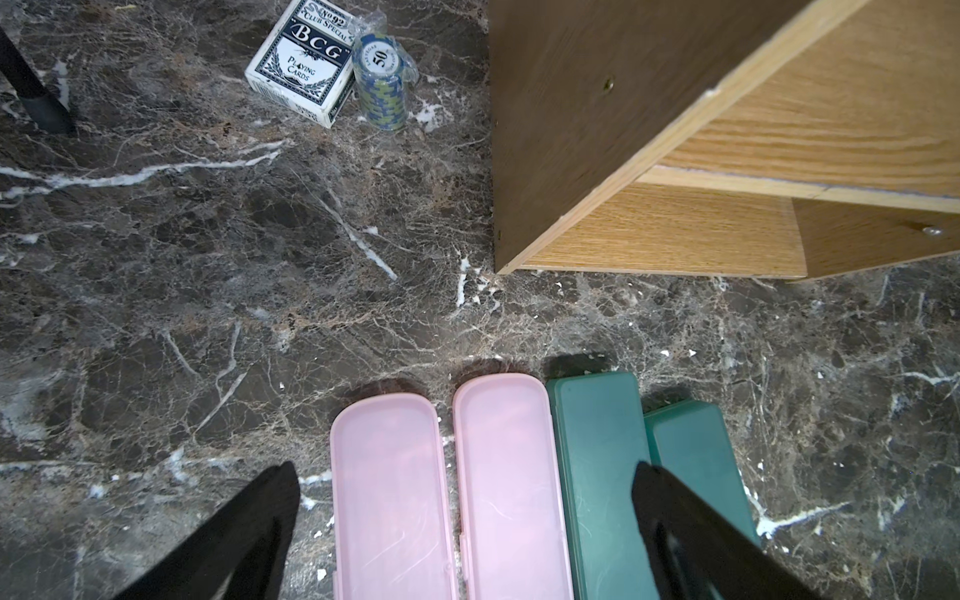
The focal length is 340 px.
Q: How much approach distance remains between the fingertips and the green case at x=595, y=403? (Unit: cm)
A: 13.3 centimeters
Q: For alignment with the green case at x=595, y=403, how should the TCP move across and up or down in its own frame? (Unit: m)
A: 0.095 meters right, 0.101 meters down
